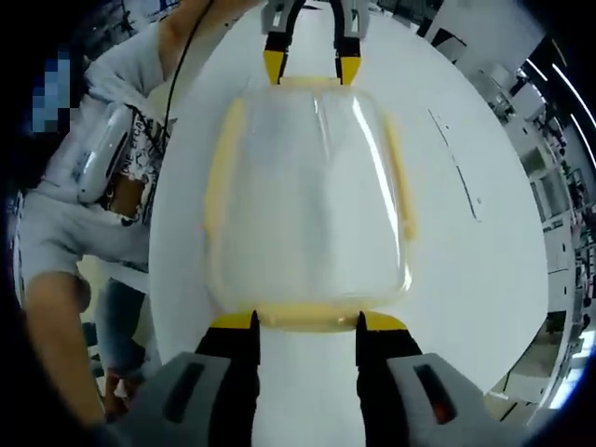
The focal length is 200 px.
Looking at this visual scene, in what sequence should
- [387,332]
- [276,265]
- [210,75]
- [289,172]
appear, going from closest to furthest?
1. [387,332]
2. [276,265]
3. [289,172]
4. [210,75]

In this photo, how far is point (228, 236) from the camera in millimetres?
196

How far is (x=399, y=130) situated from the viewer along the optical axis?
0.31 metres

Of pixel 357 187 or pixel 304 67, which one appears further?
pixel 304 67

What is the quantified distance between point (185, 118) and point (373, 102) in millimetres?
371

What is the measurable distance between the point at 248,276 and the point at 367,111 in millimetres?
342

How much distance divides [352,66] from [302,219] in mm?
172

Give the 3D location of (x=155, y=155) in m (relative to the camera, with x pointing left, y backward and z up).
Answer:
(0.305, -0.280, 0.143)

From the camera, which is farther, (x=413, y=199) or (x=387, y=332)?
(x=413, y=199)

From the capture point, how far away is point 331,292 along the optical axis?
7.50 inches

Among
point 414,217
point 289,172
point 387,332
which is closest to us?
point 387,332

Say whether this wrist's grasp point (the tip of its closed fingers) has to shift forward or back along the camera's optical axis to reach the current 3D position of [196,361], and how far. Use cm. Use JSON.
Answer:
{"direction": "back", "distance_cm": 7.7}

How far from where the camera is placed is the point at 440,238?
26.1 cm

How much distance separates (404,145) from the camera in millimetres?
303

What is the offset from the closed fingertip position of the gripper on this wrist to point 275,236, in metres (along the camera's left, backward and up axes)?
(0.045, -0.070, 0.046)

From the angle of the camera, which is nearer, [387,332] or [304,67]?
[387,332]

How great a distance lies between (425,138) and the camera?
32.0cm

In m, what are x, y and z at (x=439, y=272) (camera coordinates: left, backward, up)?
(-0.200, -0.247, -0.070)

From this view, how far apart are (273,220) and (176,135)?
0.26 metres

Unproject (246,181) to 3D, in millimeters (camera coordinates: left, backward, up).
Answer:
(72, -213, 53)

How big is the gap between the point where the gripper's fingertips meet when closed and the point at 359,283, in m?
0.08

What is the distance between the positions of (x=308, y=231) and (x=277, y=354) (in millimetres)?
153

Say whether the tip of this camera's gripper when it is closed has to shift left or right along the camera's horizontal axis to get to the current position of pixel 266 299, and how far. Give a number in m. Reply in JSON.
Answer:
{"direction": "left", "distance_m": 0.053}

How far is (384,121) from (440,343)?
0.40m

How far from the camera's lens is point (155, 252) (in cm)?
20.8

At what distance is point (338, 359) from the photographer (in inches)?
7.93

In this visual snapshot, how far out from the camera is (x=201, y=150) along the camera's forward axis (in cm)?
25.6
